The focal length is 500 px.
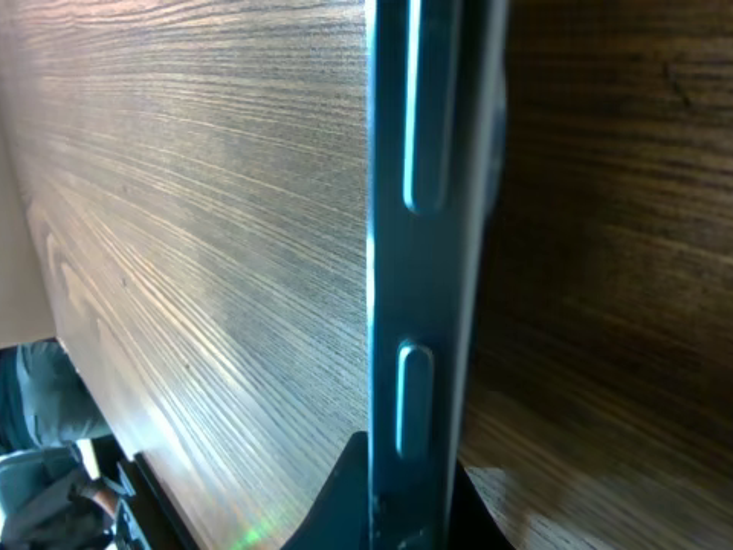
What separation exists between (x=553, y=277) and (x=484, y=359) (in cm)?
2.6

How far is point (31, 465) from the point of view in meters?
2.32

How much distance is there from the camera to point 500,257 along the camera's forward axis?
9.6 centimetres

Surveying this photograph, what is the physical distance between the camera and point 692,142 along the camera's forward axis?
0.07 meters

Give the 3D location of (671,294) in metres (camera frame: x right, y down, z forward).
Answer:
(0.046, 0.003, 0.072)

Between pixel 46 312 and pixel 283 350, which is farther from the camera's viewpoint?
pixel 46 312

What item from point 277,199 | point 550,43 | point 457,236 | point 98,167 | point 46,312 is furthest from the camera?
point 46,312

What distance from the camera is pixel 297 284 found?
0.16m

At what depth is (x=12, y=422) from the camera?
5.032 feet

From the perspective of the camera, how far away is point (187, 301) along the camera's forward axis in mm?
253

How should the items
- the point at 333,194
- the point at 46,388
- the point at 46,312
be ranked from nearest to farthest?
1. the point at 333,194
2. the point at 46,312
3. the point at 46,388

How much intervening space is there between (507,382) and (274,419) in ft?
0.42

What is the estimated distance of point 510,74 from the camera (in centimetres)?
8.4

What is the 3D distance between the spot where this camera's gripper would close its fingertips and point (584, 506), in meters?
0.04

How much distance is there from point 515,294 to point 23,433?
73.05 inches

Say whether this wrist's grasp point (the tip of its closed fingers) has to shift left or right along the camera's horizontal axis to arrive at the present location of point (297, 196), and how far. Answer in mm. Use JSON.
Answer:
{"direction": "left", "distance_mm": 27}

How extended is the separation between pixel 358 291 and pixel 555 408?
2.43 inches

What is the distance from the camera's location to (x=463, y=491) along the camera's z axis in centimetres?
6.8

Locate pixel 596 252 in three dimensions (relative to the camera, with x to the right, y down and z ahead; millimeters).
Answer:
(38, -4, 80)

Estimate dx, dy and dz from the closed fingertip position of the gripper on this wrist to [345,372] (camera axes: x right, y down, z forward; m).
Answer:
(-0.013, -0.005, 0.057)

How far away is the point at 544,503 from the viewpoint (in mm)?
102

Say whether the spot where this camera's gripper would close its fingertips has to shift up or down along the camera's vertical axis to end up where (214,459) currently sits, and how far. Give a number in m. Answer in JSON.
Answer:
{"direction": "down", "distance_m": 0.069}

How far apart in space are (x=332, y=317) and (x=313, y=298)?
0.034ft

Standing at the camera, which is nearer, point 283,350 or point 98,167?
point 283,350

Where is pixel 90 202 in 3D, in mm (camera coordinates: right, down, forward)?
(-196, -52, 367)

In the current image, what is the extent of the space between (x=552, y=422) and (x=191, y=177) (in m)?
0.17

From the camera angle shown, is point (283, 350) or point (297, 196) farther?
point (283, 350)
